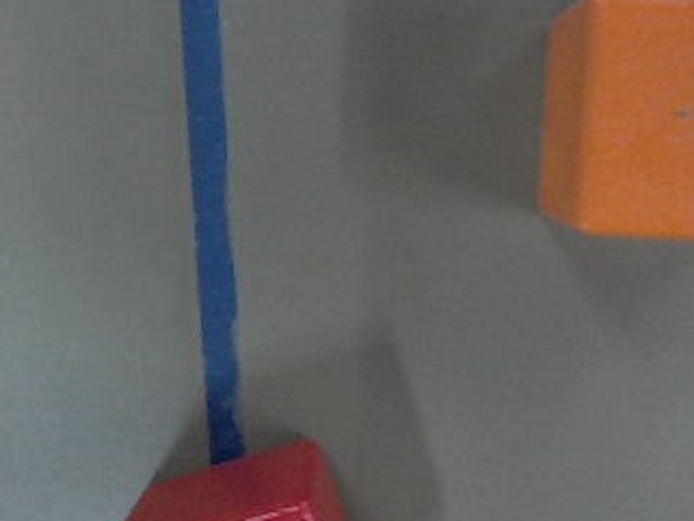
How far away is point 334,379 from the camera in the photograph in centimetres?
26.0

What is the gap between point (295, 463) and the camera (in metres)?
0.245

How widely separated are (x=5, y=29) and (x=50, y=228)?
0.170 ft

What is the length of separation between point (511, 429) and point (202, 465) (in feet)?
0.268

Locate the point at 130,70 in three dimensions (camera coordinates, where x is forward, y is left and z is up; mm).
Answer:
(252, 55, 48)

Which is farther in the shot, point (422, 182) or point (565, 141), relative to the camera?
point (422, 182)

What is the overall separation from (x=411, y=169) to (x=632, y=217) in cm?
6.5

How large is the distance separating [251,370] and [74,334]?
0.048m

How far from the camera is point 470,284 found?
257mm

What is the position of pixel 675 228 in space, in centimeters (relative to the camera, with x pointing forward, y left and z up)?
(20.6, -6.7, 0.7)

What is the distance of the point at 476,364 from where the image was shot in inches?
10.19

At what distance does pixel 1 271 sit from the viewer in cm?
25.9

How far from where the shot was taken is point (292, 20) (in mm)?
250

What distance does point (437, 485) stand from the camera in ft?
0.862

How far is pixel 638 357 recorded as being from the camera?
258mm

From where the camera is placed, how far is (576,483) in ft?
0.859

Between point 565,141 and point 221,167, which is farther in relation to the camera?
point 221,167

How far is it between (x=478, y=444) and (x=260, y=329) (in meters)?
0.064

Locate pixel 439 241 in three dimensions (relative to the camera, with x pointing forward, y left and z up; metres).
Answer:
(0.256, -0.024, 0.005)

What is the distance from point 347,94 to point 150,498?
114 millimetres
